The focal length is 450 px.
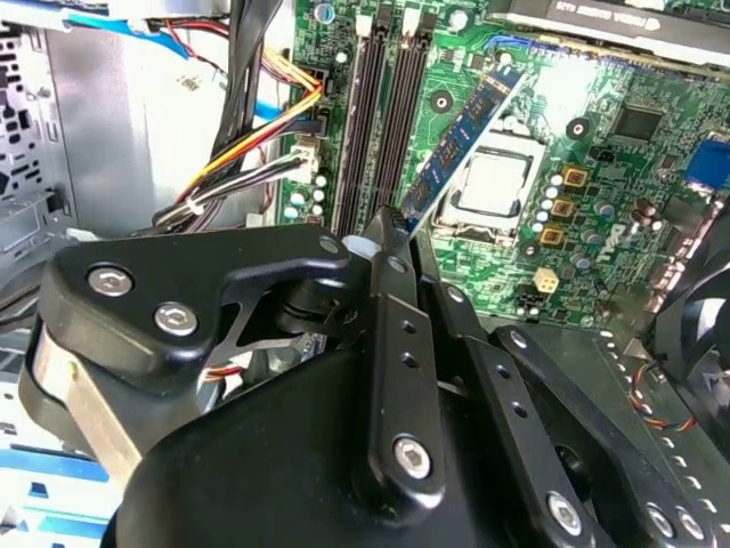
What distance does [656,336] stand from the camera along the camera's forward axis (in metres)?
0.23

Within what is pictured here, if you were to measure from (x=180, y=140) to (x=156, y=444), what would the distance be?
0.821ft

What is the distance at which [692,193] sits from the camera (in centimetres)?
25.2

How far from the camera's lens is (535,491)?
0.225ft

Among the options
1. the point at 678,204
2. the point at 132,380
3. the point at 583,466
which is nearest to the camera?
the point at 132,380

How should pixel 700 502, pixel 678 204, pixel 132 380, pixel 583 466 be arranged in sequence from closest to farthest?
pixel 132 380, pixel 583 466, pixel 700 502, pixel 678 204

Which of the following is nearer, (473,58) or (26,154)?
(473,58)

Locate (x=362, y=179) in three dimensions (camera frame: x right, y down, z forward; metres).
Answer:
(-0.001, -0.051, 0.256)

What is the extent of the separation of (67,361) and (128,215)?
0.26 metres

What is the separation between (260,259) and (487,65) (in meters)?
0.18

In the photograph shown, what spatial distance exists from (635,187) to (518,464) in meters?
0.24

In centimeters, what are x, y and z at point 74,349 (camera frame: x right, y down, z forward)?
(-4.6, 1.3, 7.2)

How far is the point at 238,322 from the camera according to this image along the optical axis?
98 mm

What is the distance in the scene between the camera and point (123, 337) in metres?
0.07

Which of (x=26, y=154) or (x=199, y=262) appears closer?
(x=199, y=262)

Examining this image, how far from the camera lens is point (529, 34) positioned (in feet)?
0.56

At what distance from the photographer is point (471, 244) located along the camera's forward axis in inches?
10.98

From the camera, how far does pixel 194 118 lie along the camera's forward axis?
0.875ft

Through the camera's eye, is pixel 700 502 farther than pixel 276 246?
Yes

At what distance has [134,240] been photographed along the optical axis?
0.09m

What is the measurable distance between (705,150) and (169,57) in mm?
296

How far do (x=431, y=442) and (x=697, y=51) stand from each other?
0.17 m

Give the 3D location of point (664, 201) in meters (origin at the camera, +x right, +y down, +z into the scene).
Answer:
(0.174, -0.040, 0.258)
